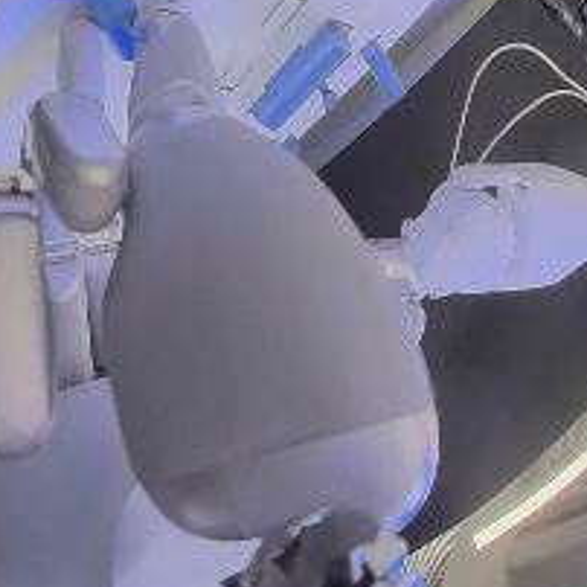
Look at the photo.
1. What depth would a depth sensor at the camera report for pixel (414, 50), in centimetres? Reply in plain English.
46.5cm from the camera.
2. Distance of pixel (414, 45) from the lens, in centimetres? Reply in plain English.
The camera is 44.1cm from pixel (414, 45).
3. Pixel (498, 7) is how far from the camera, in centimetres? Reply in plain English.
Depth: 63.7cm.
